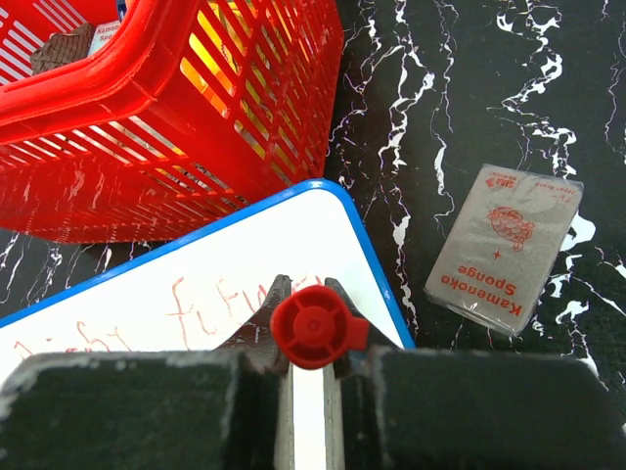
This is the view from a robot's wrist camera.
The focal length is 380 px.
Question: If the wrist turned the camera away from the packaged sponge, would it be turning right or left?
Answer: left

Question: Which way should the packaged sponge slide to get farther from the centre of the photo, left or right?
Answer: right

